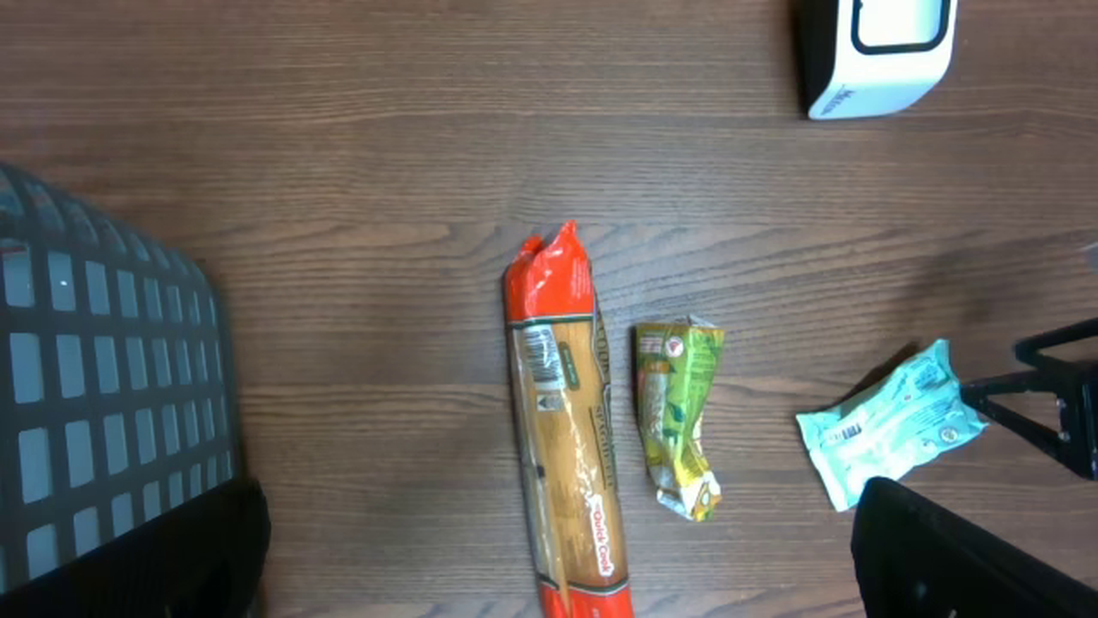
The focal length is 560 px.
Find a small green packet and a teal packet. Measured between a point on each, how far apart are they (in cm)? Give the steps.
Small green packet: at (680, 345), depth ≈ 37.8 cm
Teal packet: at (904, 421), depth ≈ 41.5 cm
Gap in the image plane ≈ 18.8 cm
Depth gap = 41.5 − 37.8 = 3.7 cm
Distance = √(gap in the image plane² + depth gap²) = √(18.8² + 3.7²) = 19.2 cm
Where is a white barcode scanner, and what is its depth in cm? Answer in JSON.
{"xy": [875, 42], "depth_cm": 39.5}
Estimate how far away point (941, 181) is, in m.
0.463
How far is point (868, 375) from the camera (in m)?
0.446
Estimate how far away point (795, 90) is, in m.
0.459
